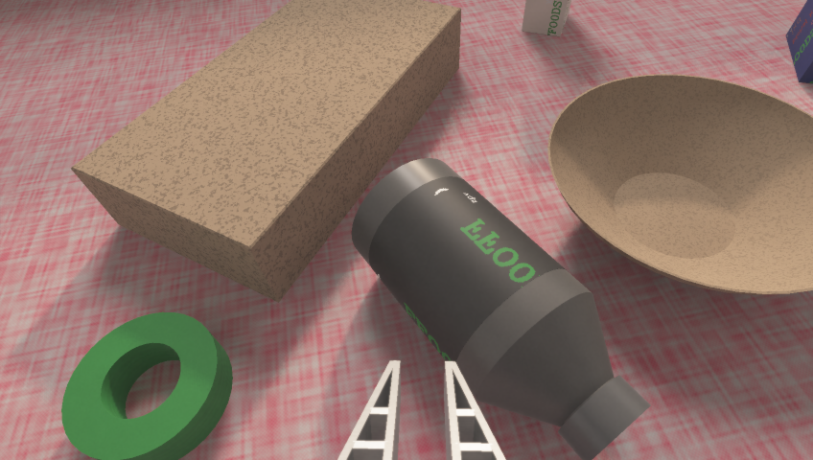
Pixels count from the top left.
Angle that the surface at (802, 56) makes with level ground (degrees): 90
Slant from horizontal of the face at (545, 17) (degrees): 90
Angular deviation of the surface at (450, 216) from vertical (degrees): 88
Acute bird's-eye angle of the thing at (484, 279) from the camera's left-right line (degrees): 55
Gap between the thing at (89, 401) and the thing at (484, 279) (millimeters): 74
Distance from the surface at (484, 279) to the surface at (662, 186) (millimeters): 156
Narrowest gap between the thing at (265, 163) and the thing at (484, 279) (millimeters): 28
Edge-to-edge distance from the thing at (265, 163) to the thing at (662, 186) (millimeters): 89
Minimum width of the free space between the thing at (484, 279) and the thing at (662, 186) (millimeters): 24
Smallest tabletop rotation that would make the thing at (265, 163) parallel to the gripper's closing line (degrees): 64
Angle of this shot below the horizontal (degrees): 52
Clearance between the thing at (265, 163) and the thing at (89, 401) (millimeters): 29
